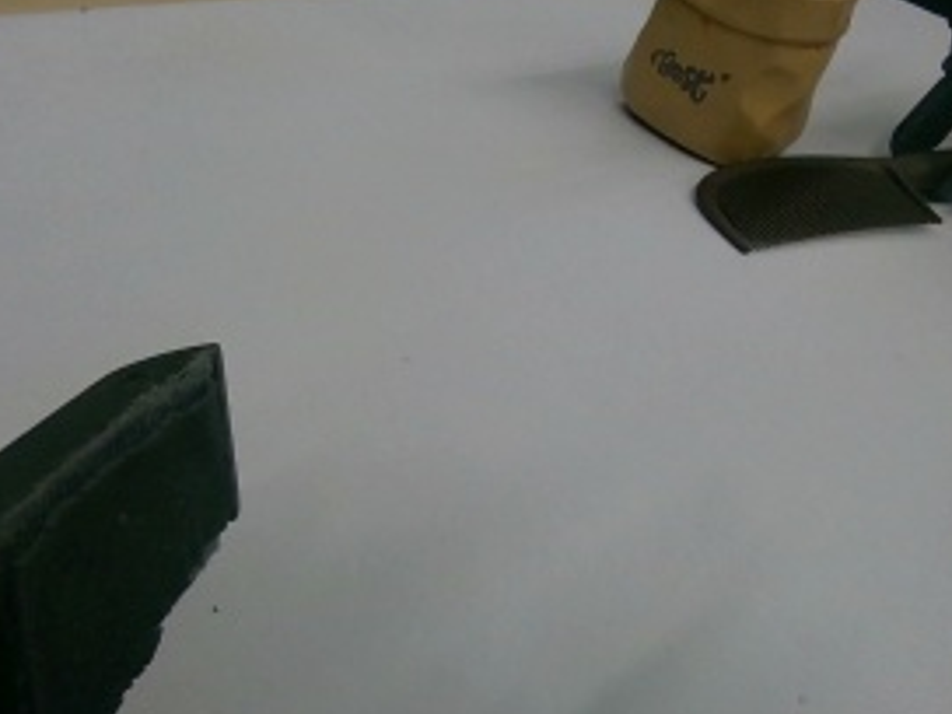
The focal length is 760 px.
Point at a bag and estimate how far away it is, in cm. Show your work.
Pixel: (740, 50)
Edge pixels: (656, 11), (815, 82)
Apparent size = sqrt((815 - 656)**2 + (82 - 11)**2) = 174 px
Real size ~ 7.3 cm
Distance from the camera = focal length * real size / apparent size = 760 * 7.3 / 174 = 31.9 cm
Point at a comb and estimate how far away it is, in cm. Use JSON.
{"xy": [817, 201], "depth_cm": 31.5}
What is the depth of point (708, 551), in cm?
18.3
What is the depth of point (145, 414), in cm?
6.9
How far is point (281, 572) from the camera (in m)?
0.158
